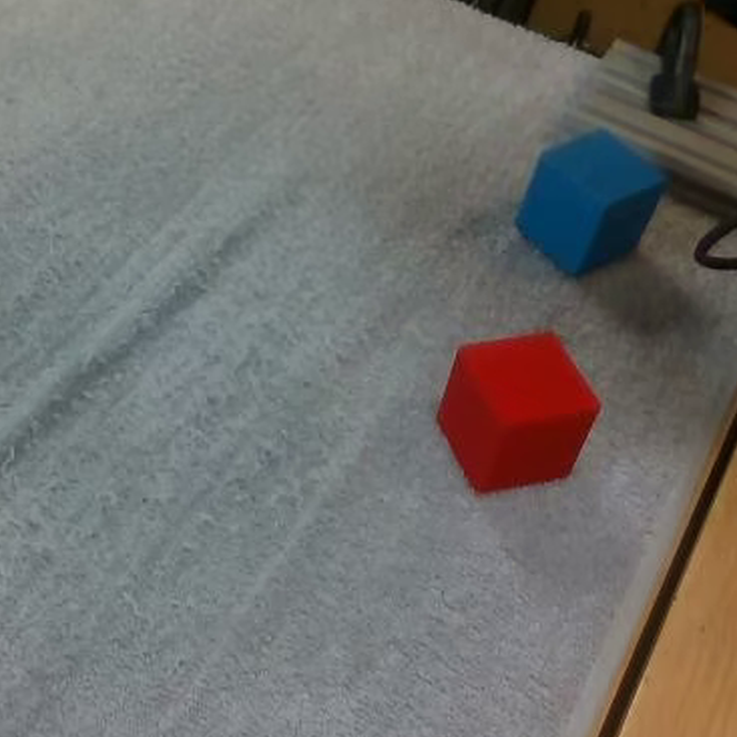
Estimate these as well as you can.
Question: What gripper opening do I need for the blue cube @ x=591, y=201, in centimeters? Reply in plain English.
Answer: The breadth of the blue cube @ x=591, y=201 is about 5.5 cm.

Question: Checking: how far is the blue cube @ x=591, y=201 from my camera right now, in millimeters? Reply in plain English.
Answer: From the lens, the blue cube @ x=591, y=201 is about 511 mm away.

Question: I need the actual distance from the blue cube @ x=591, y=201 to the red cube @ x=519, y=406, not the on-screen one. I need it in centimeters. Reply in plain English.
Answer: distance from the blue cube @ x=591, y=201 to the red cube @ x=519, y=406 is roughly 12.9 cm

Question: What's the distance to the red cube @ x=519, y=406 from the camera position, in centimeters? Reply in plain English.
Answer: In camera coordinates, the red cube @ x=519, y=406 has a depth of 42.8 cm.

